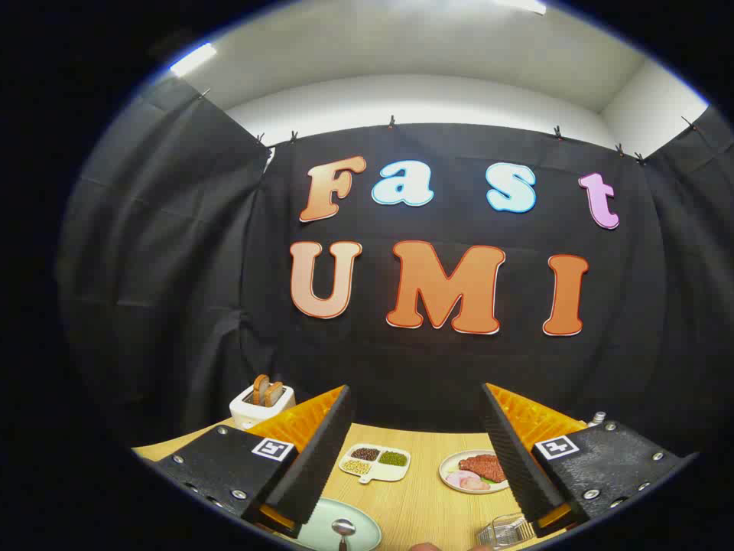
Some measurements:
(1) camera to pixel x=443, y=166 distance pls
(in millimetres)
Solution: 828 millimetres
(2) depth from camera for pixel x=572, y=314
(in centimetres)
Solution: 61.8 centimetres
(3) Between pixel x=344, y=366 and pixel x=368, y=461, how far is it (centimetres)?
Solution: 42.4 centimetres
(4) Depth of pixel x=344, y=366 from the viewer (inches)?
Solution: 33.7 inches
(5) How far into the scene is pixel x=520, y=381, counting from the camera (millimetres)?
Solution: 648 millimetres
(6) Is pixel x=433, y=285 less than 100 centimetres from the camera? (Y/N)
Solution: Y
